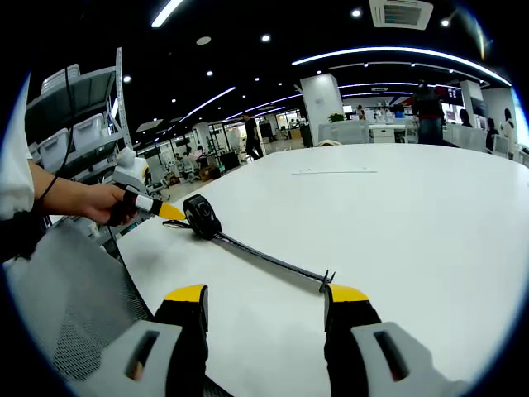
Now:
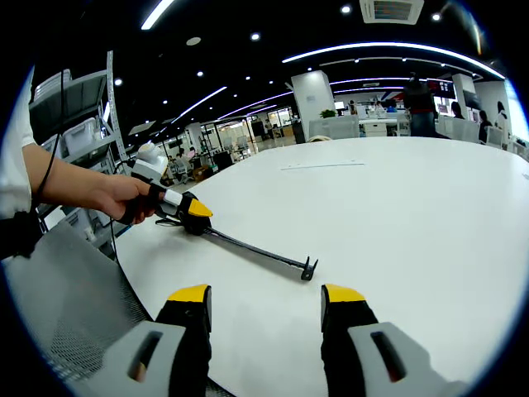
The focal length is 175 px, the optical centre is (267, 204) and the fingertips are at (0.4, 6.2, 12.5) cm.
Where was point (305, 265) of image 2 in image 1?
[323, 277]
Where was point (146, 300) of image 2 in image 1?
[150, 302]
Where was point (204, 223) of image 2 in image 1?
[215, 228]
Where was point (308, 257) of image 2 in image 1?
[327, 270]
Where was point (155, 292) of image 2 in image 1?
[159, 294]
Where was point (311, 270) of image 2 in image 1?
[327, 282]
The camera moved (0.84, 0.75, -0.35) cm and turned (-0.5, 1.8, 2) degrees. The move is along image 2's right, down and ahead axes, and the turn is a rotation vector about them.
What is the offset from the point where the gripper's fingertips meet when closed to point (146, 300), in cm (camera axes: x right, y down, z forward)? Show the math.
Match in image 1: (150, 302)
Lens distortion: too large to triangulate
Depth ≈ 18.9 cm
Right of the camera ≈ -18.3 cm
Down from the camera ≈ 14.6 cm
From the fingertips = (right, down, depth) − fingertips = (-18.3, 14.6, 18.9) − (0.4, 6.2, 12.5) = (-18.7, 8.4, 6.4) cm
Between the fingers? no
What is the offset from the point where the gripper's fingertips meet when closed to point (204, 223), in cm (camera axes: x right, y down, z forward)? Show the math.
Match in image 1: (215, 228)
Lens distortion: small
Corrected for the turn = (215, 228) rotated by (0.5, -1.8, -2) degrees = (210, 229)
Disparity in x = 210 − 204 = 6 px, too small to triangulate
Depth ≈ 34.0 cm
Right of the camera ≈ -12.8 cm
Down from the camera ≈ 3.9 cm
From the fingertips = (right, down, depth) − fingertips = (-12.8, 3.9, 34.0) − (0.4, 6.2, 12.5) = (-13.2, -2.3, 21.5) cm
Between the fingers? no
